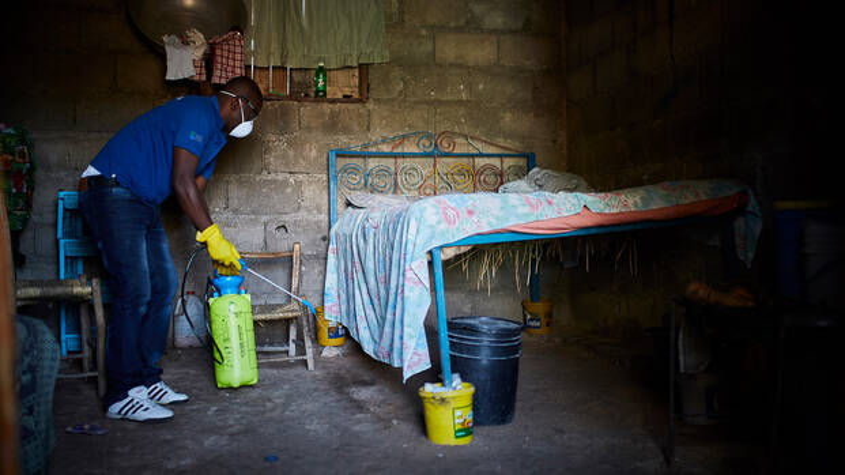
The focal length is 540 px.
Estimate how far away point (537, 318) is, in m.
4.18
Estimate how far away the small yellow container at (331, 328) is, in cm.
375.4
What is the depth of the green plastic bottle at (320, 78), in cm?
407.0
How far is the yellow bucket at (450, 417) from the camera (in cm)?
206.2
